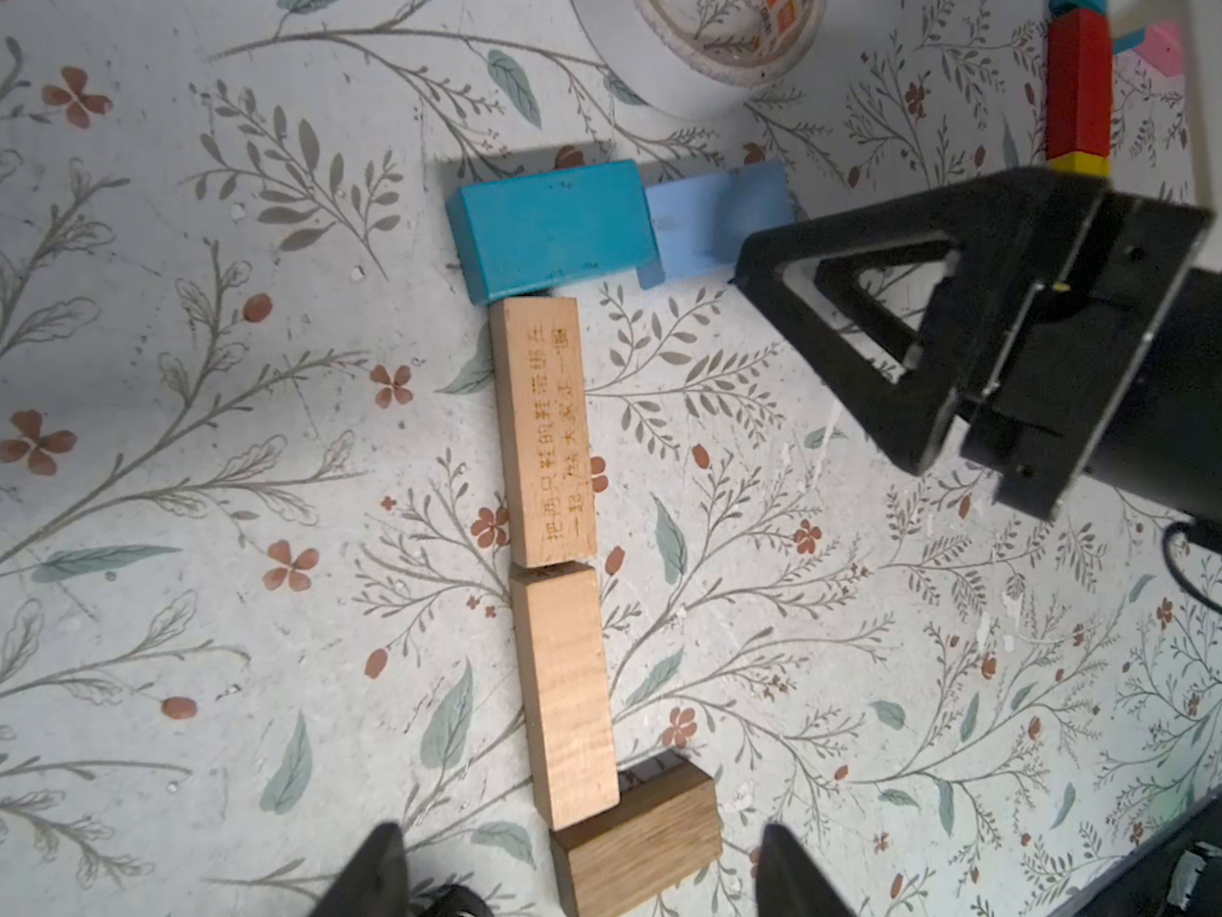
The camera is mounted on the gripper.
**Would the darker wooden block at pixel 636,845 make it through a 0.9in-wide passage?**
no

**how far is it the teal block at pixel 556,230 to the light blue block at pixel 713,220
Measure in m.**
0.057m

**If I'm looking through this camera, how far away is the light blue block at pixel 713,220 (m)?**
0.215m

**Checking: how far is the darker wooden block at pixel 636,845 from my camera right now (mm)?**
218mm

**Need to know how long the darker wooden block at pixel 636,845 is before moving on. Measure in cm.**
6.2cm

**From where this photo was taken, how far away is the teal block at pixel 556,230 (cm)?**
19.1cm

